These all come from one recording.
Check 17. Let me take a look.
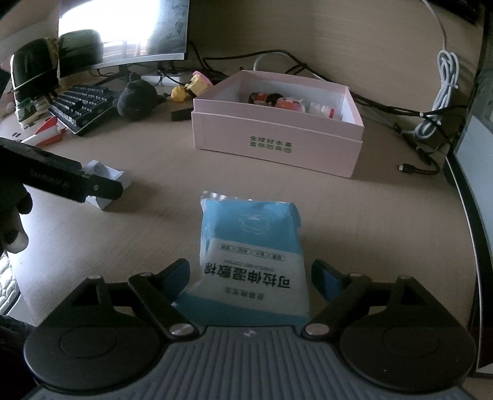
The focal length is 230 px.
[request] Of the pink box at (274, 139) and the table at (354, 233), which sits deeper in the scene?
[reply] The pink box
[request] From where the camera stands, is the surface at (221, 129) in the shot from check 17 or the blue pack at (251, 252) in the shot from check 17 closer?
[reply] The blue pack at (251, 252) in the shot from check 17
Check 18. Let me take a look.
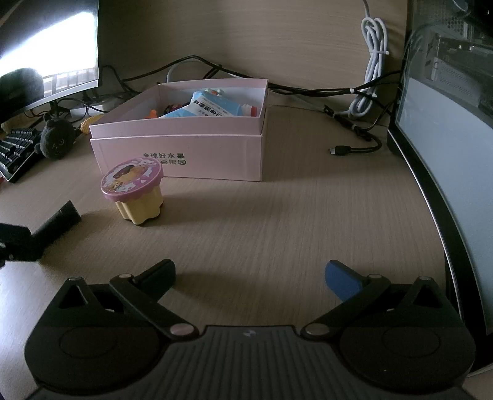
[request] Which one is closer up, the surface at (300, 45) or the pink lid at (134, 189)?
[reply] The pink lid at (134, 189)
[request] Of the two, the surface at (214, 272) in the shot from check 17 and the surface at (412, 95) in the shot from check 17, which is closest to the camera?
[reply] The surface at (214, 272) in the shot from check 17
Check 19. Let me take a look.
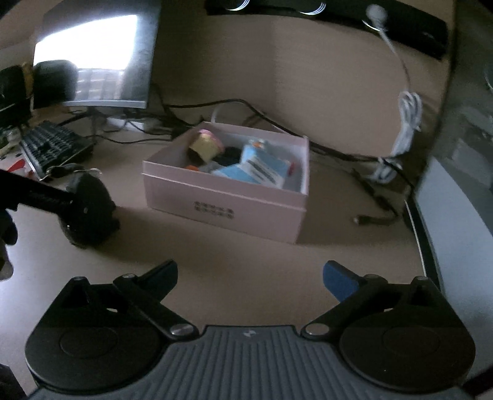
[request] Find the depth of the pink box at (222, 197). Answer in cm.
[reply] 25.2cm
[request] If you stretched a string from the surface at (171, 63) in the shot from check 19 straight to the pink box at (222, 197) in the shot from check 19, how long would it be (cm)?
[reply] 44.1cm
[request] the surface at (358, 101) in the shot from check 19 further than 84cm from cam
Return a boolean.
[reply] False
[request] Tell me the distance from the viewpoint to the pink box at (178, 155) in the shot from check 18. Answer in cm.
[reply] 21.7cm
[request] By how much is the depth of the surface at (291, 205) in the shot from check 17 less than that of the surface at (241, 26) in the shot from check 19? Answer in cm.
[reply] 21.4cm
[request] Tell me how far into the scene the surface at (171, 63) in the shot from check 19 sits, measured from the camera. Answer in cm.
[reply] 46.2cm
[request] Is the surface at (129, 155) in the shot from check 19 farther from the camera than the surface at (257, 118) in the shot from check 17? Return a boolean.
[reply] True
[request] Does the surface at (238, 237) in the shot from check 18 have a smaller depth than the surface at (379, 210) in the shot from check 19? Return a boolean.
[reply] True
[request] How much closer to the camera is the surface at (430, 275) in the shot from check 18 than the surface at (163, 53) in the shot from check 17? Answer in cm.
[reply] 23.3cm
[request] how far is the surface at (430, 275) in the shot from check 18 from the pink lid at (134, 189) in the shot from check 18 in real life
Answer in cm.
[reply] 24.7cm
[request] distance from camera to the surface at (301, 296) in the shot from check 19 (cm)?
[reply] 21.0cm
